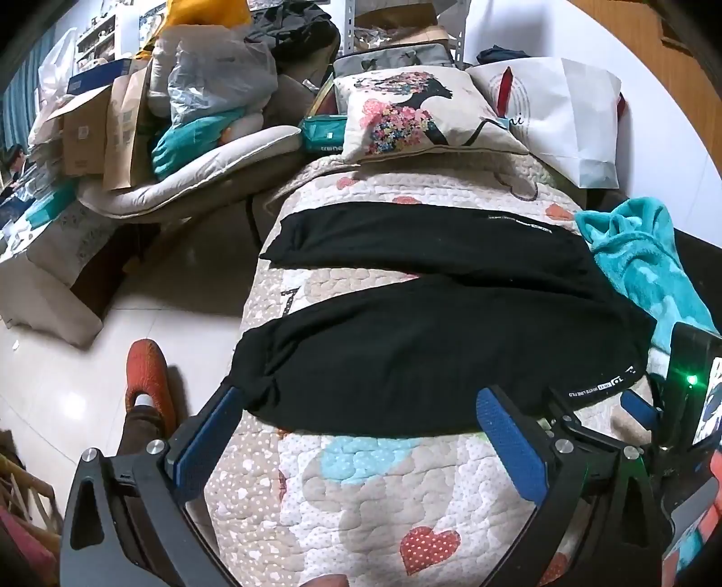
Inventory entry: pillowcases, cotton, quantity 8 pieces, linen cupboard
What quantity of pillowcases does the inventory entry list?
8 pieces
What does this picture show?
It shows a black garment spread out on a quilted bed in a cluttered room, with a gripper's arms in the foreground.
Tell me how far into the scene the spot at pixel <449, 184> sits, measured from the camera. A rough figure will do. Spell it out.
four hundred ninety-six millimetres
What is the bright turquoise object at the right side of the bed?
It is a crumpled, fluffy turquoise cloth.
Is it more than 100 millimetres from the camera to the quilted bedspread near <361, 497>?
yes
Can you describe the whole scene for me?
A cluttered bedroom is seen from a gripper with dark arms and blue pads, looking over a bed with a patterned quilt. A black garment is laid out on the bed, with a printed pillow and a white bag behind it. Bags and boxes are piled up on the left, and someone's foot in a red-orange shoe is on the tiled floor.
